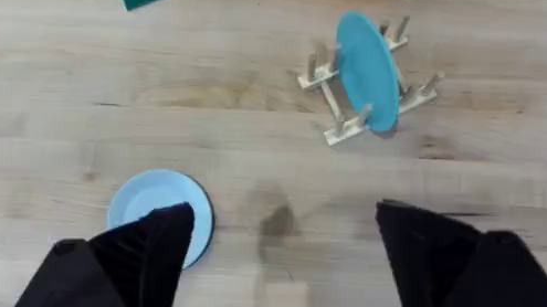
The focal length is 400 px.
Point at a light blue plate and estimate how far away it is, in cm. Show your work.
Pixel: (367, 66)
Endpoints: (352, 12), (382, 130)
Size in the image = √((382 - 352)² + (130 - 12)²) = 122 px
Actual size ≈ 11.0 cm
Depth = focal length × actual size / size in the image = 400 × 11.0 / 122 = 36.1 cm
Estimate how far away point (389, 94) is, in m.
0.347
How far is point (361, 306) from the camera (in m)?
0.424
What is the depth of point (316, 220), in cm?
43.5
